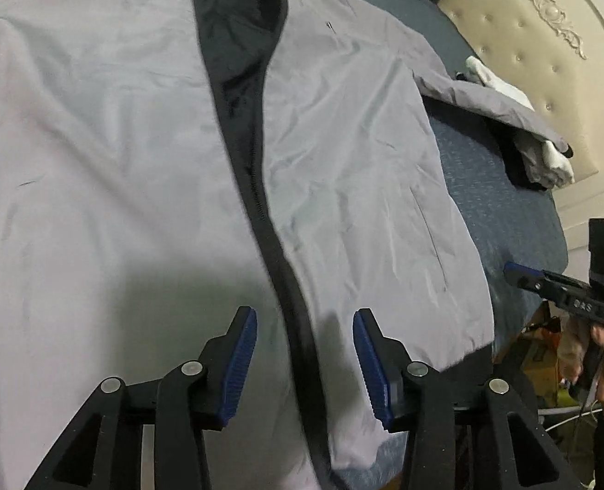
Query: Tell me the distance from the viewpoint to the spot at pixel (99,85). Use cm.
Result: 14.3
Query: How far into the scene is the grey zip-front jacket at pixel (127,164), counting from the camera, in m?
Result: 0.140
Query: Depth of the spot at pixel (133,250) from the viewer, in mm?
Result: 136
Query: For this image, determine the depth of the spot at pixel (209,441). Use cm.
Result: 12.4
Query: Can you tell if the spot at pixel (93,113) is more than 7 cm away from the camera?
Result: yes
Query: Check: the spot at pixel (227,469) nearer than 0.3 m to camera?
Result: yes
